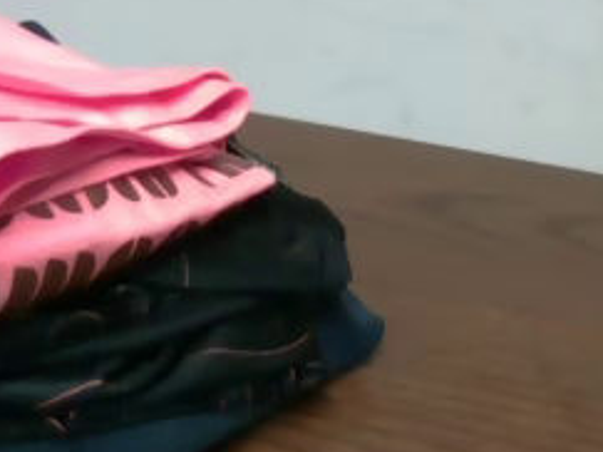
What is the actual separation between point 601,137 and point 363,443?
1.139 ft

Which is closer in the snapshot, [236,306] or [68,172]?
[68,172]

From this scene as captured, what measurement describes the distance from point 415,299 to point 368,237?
6.8 centimetres

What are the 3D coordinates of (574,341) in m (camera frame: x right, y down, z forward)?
(0.143, 0.060, 0.404)

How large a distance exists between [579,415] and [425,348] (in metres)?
0.082

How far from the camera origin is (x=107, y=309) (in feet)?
0.908

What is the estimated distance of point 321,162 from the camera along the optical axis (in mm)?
569

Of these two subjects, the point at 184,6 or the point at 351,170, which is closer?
the point at 351,170

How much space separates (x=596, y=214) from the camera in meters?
0.529

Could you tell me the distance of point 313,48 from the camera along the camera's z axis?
607 mm

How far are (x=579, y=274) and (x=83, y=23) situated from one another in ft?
1.353

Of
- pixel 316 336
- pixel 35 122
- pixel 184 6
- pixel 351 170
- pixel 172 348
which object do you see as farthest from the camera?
pixel 184 6

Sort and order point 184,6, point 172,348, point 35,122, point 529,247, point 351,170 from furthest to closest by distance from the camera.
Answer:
point 184,6, point 351,170, point 529,247, point 172,348, point 35,122

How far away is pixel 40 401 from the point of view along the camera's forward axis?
0.263m

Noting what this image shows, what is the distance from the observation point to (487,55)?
0.572 meters

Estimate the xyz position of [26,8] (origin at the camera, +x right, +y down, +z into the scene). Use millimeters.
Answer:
(-196, -159, 659)

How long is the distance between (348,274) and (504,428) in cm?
9.8

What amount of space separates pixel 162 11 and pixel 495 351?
0.373 meters

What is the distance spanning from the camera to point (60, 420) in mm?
271

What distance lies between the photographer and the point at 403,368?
0.380 metres

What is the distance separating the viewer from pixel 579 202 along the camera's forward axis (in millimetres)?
547

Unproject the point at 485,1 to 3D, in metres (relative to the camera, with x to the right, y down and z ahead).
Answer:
(0.128, -0.156, 0.555)

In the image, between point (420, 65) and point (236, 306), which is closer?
point (236, 306)
